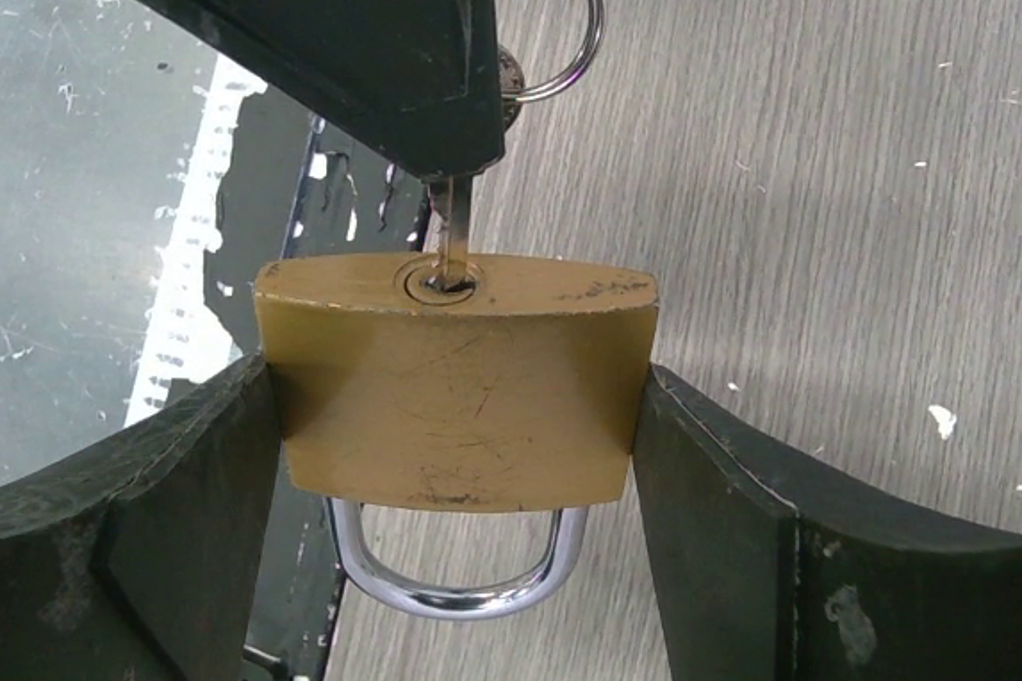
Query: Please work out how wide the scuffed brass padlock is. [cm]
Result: Approximately 6.4cm
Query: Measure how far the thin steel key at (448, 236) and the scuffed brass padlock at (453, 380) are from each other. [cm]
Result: Approximately 2.4cm
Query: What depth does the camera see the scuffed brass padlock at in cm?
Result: Approximately 13.0cm
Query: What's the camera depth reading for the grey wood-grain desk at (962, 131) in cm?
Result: Approximately 24.9cm
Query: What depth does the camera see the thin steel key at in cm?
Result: Approximately 12.6cm
